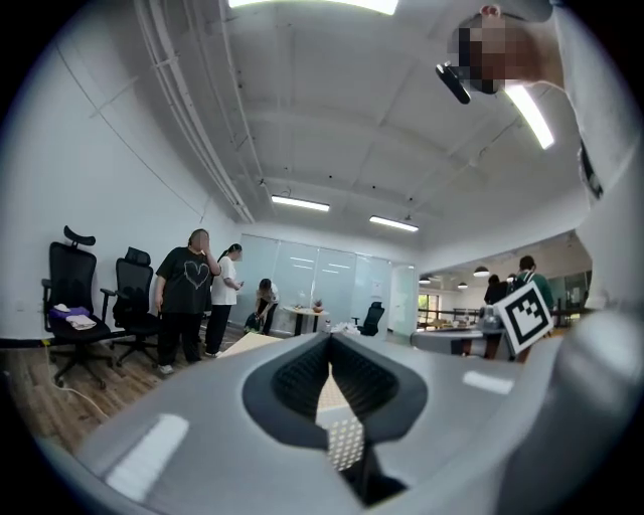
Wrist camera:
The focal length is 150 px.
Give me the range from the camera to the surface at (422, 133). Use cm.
181
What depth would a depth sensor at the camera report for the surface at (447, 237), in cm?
335
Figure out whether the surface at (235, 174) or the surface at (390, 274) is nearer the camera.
surface at (235, 174)
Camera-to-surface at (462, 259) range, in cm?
284
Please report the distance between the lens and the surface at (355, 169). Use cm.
289
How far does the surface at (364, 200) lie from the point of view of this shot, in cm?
365
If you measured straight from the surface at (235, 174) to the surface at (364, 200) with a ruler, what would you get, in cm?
316
